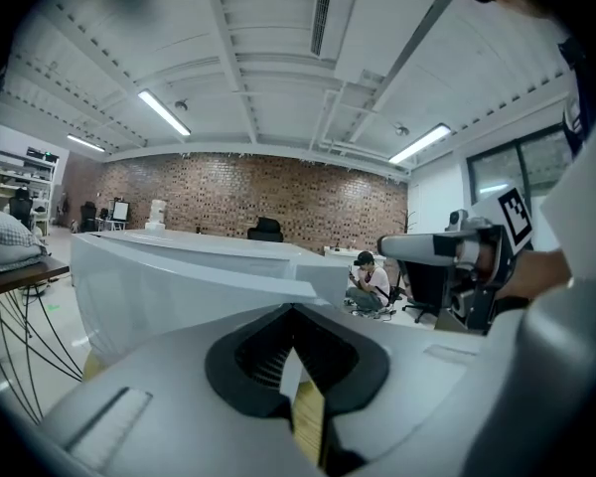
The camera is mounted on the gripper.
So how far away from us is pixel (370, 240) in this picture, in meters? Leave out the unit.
2.84
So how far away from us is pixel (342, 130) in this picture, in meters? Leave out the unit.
2.21
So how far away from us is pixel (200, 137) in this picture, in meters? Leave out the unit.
2.52
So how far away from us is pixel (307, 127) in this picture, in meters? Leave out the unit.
2.28
